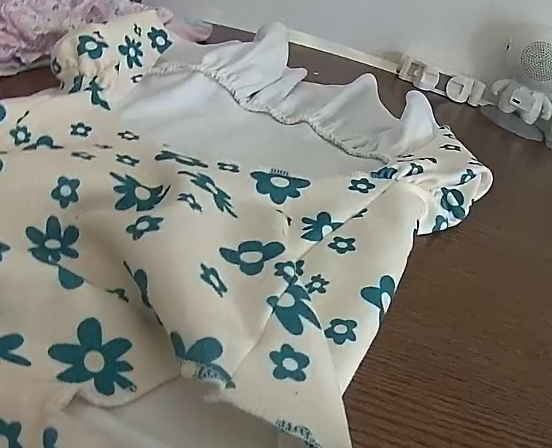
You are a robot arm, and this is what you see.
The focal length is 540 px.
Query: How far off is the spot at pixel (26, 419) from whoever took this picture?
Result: Approximately 15.9 centimetres.
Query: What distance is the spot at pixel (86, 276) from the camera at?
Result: Approximately 21.8 centimetres.
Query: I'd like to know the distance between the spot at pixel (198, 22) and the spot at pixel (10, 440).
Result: Approximately 53.5 centimetres.
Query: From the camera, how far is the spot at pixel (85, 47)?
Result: Approximately 37.1 centimetres.
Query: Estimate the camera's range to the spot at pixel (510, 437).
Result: Approximately 19.8 centimetres.
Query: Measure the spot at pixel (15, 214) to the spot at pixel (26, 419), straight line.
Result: Approximately 11.4 centimetres.
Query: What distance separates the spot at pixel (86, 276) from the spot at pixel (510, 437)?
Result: Approximately 19.0 centimetres.
